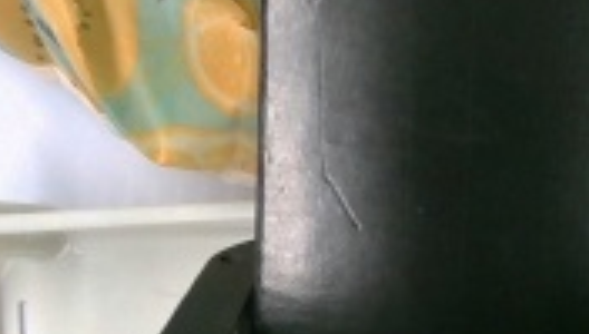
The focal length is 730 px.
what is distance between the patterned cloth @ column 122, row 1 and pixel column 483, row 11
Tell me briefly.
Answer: About 8.9 centimetres.
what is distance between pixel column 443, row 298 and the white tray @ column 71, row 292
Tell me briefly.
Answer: About 17.2 centimetres.
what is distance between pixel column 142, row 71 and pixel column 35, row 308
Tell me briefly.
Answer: About 11.5 centimetres.
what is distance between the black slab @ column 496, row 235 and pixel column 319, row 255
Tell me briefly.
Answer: About 1.9 centimetres.
